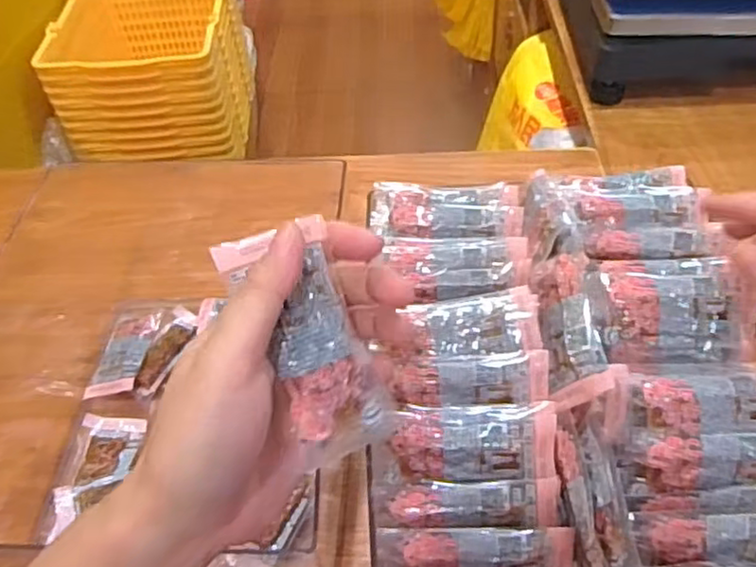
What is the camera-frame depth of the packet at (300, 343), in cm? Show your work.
Edges: (266, 232), (344, 456)
Real size across the line of sight ≈ 8.9 cm
Apparent size = √((344 - 266)² + (456 - 232)²) = 237 px
Focal length ≈ 660 px
Depth = focal length × real size / apparent size = 660 × 8.9 / 237 = 24.8 cm
